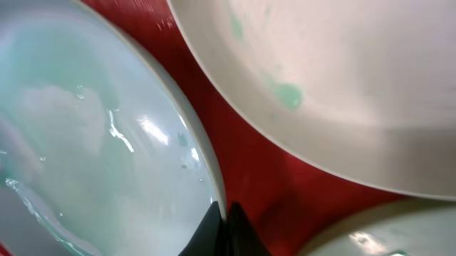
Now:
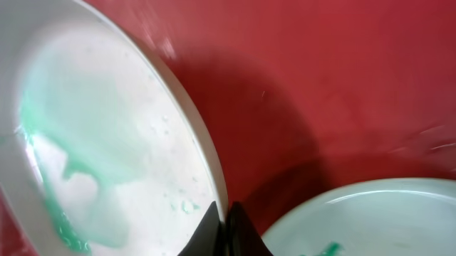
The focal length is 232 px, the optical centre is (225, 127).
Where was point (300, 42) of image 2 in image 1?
out of view
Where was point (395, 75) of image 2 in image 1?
out of view
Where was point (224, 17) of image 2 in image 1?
out of view
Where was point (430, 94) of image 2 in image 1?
out of view
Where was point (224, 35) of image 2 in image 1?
out of view
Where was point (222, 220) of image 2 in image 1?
on the gripper
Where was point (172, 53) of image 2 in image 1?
out of view
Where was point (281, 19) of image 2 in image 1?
out of view
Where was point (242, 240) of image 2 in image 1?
on the gripper
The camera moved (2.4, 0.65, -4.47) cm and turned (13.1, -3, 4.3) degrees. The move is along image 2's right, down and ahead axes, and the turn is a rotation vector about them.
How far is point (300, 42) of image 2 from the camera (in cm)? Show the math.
Same point in image 1: out of view, so can't triangulate
Depth by eye: about 12.3 cm
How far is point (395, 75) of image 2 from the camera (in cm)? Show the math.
Same point in image 1: out of view, so can't triangulate
Depth by eye: about 11.4 cm
